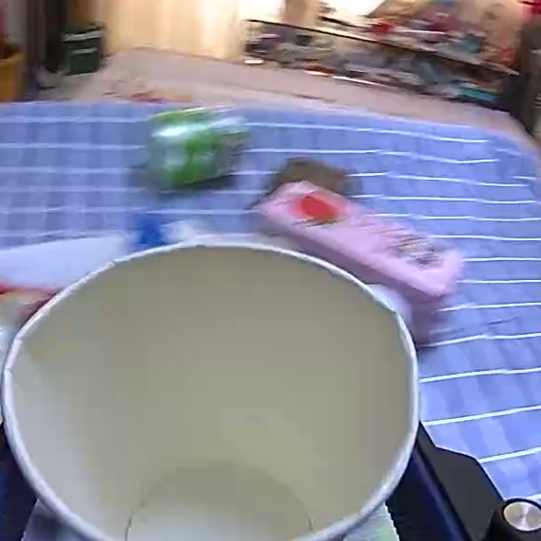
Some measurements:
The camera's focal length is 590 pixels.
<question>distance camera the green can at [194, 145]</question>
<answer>Its depth is about 411 millimetres.</answer>
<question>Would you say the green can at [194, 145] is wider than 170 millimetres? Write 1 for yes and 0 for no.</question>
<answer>0</answer>
